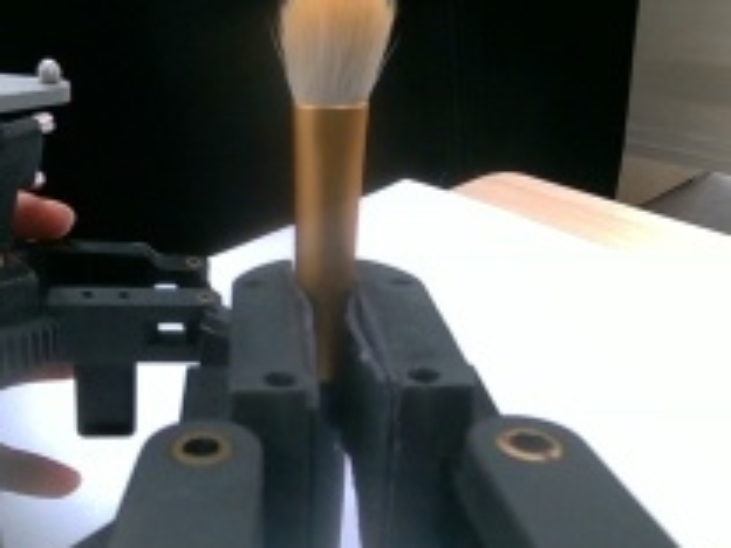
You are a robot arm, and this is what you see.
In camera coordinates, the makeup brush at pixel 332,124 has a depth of 9 cm.
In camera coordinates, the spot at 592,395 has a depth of 37 cm.
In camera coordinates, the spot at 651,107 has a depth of 171 cm.
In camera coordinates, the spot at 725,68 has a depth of 156 cm.
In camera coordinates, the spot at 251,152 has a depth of 136 cm.
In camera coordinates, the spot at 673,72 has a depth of 164 cm.
